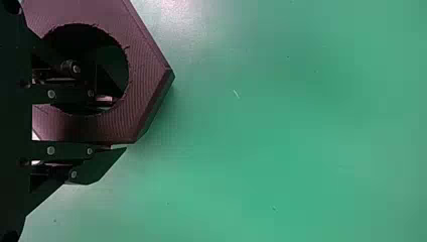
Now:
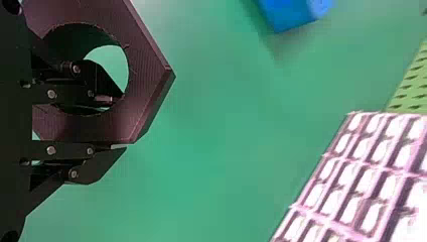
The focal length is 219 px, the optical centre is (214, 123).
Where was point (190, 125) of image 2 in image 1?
[366, 95]
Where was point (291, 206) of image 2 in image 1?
out of view
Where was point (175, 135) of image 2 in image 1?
[347, 113]
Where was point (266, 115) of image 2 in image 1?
out of view
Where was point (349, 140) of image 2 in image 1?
out of view
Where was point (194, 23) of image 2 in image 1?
out of view
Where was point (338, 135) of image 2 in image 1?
out of view
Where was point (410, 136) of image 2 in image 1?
out of view
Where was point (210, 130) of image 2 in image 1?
[395, 99]
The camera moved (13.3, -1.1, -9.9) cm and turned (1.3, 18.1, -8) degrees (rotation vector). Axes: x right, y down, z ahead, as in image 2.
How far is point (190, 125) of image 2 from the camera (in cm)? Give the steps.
Match in image 1: (366, 95)
Lens distortion: small
Corrected for the turn = (366, 95) rotated by (-1.3, -18.1, 8) degrees = (281, 118)
Shift in x = 281 - 190 = 91 px
Pixels from centre = 281 - 214 = 67 px
Depth = (focal length * move right - pixels from centre * move ahead) / shift = (219 * 13.3 - 67 * (-9.9)) / 91 = (2912.7 - (-663.3)) / 91 = 3576 / 91 = 39.3 cm
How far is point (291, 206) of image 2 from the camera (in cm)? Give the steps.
Match in image 1: out of view, so can't triangulate
Depth by eye ~ 53.9 cm
